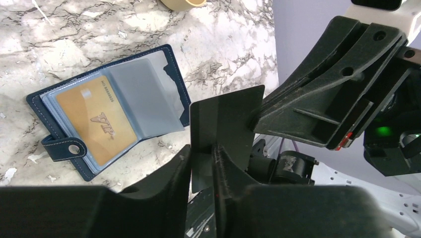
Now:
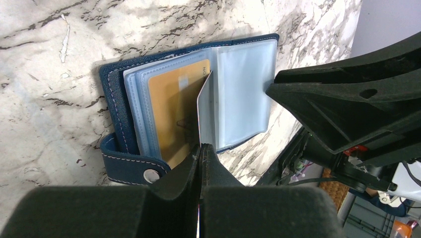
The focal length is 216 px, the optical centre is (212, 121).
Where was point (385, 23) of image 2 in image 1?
hidden
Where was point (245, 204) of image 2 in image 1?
on the gripper
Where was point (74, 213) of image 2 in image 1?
on the gripper
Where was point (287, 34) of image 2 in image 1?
[207, 73]
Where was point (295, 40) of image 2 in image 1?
[216, 79]
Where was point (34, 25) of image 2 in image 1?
[51, 40]
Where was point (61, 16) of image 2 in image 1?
[64, 38]
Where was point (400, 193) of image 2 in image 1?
hidden
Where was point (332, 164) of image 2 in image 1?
[269, 178]
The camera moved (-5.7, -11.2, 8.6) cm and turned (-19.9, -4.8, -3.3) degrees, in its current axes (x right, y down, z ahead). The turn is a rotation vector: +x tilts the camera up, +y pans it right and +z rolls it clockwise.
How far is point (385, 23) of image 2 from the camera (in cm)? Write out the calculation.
Same point in image 1: hidden, so can't triangulate
Depth: about 48.0 cm
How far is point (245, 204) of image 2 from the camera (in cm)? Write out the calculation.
Same point in image 1: it moves with the camera, so can't triangulate
Depth: about 3.2 cm
